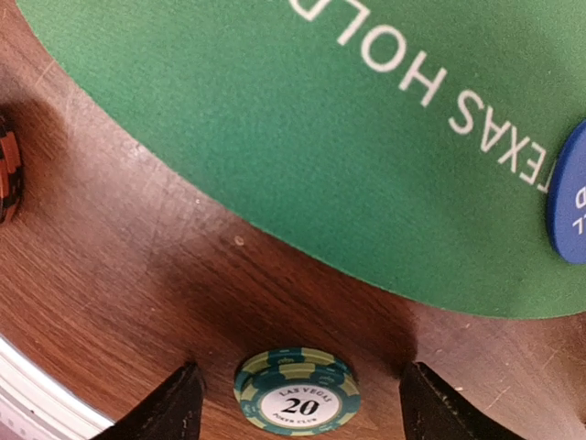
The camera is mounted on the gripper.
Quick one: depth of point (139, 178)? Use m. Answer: 0.07 m
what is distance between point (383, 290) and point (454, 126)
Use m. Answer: 0.05 m
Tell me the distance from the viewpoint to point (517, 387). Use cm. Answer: 10 cm
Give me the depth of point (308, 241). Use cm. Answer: 7 cm
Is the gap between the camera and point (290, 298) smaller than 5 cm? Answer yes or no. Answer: no
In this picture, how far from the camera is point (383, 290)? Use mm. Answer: 80 mm
